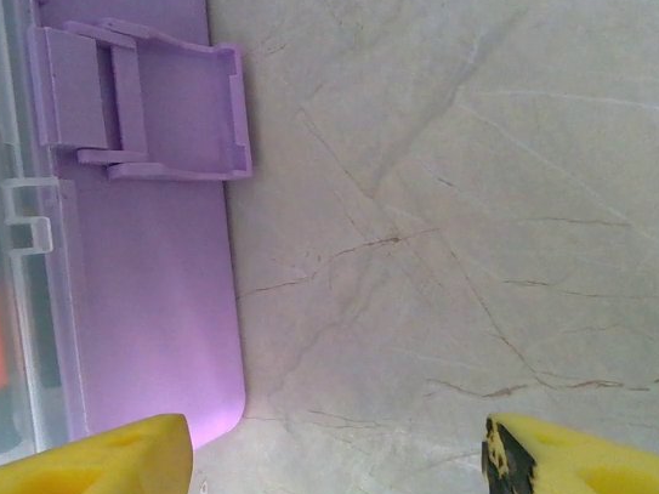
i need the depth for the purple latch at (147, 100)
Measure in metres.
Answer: 0.160 metres from the camera.
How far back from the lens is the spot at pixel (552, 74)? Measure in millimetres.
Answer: Approximately 117 millimetres.
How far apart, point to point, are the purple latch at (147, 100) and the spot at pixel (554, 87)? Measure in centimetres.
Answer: ~12.4 centimetres
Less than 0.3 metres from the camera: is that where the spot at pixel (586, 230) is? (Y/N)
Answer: Y.
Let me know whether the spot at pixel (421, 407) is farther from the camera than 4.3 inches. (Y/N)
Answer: Y.
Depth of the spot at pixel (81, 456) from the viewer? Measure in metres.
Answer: Approximately 0.071 metres.
